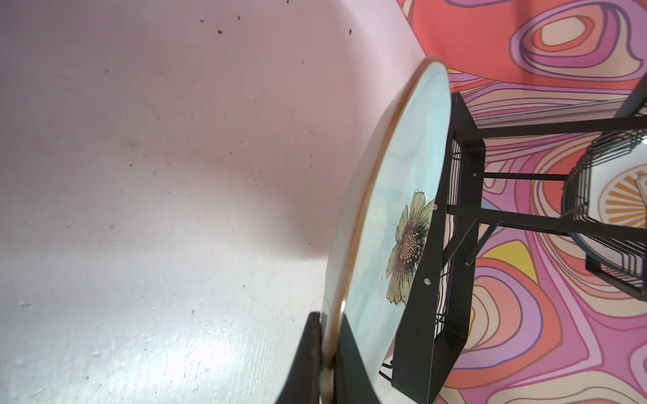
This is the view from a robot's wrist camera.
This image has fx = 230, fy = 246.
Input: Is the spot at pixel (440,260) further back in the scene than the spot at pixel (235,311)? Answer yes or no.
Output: Yes
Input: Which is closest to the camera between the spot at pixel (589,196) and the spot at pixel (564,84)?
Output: The spot at pixel (589,196)
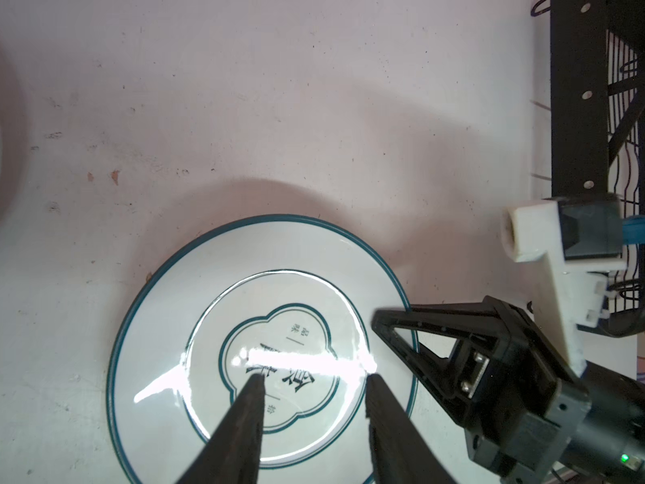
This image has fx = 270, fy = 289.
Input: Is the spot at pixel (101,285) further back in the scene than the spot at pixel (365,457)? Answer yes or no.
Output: No
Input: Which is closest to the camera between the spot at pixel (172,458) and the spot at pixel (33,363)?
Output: The spot at pixel (33,363)
